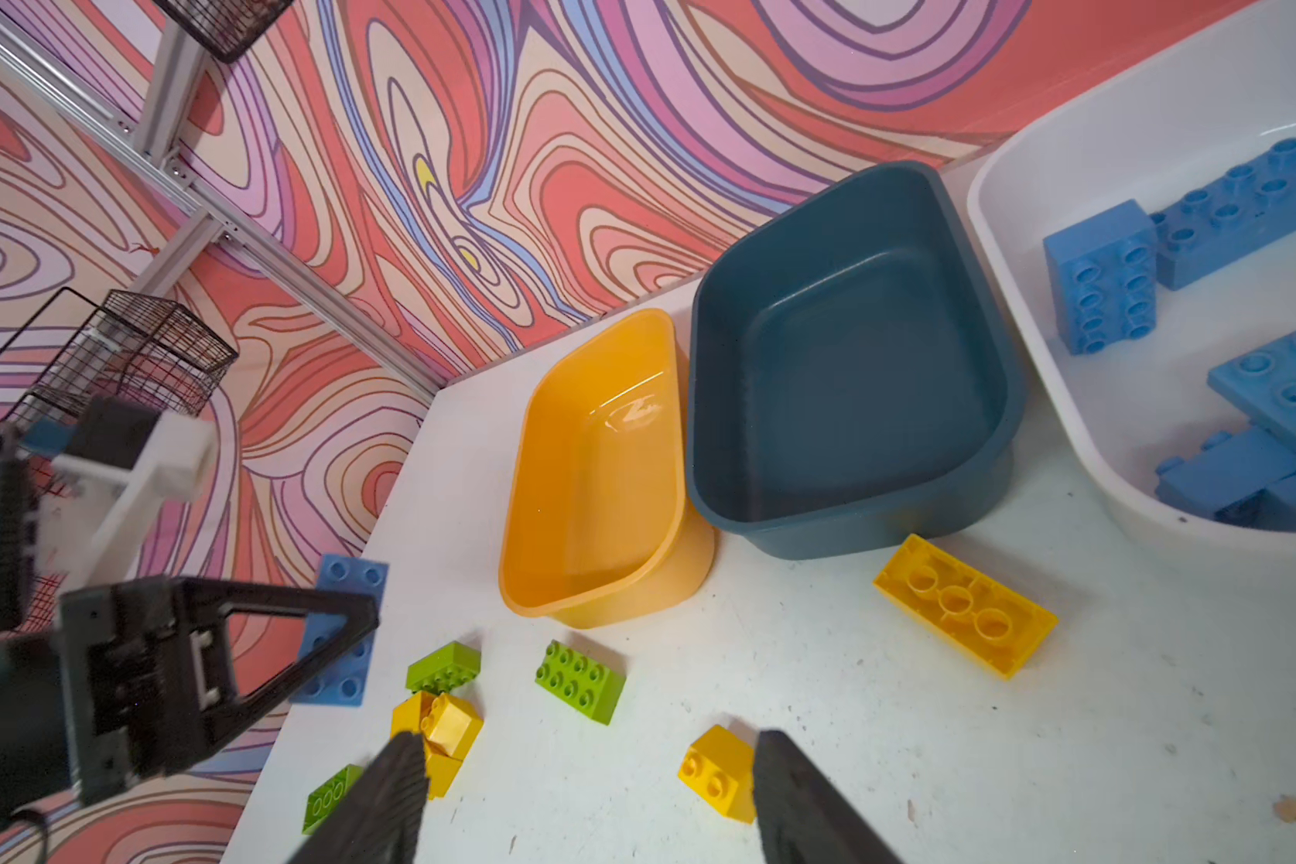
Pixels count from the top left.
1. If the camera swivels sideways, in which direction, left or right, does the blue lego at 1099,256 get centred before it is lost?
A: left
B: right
B
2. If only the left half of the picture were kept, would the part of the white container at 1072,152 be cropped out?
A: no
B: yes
B
